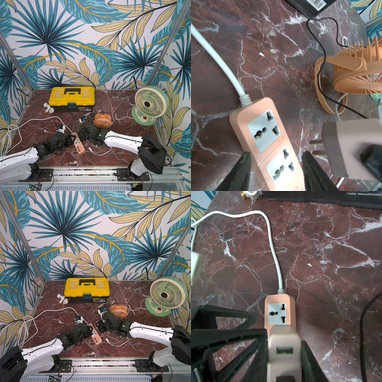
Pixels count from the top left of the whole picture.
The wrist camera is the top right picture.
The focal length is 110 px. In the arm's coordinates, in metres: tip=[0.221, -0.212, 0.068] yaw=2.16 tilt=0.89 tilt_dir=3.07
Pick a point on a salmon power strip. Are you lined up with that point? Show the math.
Salmon power strip: pixel (242, 116)
Spot straight below the gripper: (260, 148)
Offset right in the image ≈ -0.022 m
Offset up in the image ≈ 0.033 m
Image right, in the arm's axes = (cos(yaw), sin(yaw)) = (cos(2.16), sin(2.16)) = (-0.556, 0.831)
Image up, in the arm's axes = (-sin(yaw), cos(yaw)) = (-0.831, -0.556)
Move = offset right × image right + offset up × image up = -0.022 × (-0.556, 0.831) + 0.033 × (-0.831, -0.556) = (-0.015, -0.037) m
New position = tip + move = (0.221, -0.212) + (-0.015, -0.037) = (0.206, -0.249) m
Distance to move = √((-0.015)² + (-0.037)²) = 0.040 m
Lined up (within 0.02 m)? 0.040 ≥ 0.02, so no
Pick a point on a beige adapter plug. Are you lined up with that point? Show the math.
Beige adapter plug: pixel (355, 145)
Spot straight below the gripper: (260, 148)
Offset right in the image ≈ 0.038 m
Offset up in the image ≈ 0.012 m
Image right, in the arm's axes = (cos(yaw), sin(yaw)) = (cos(2.16), sin(2.16)) = (-0.556, 0.831)
Image up, in the arm's axes = (-sin(yaw), cos(yaw)) = (-0.831, -0.556)
Move = offset right × image right + offset up × image up = 0.038 × (-0.556, 0.831) + 0.012 × (-0.831, -0.556) = (-0.031, 0.025) m
New position = tip + move = (0.221, -0.212) + (-0.031, 0.025) = (0.190, -0.187) m
Distance to move = √((-0.031)² + 0.025²) = 0.040 m
Lined up (within 0.02 m)? 0.040 ≥ 0.02, so no
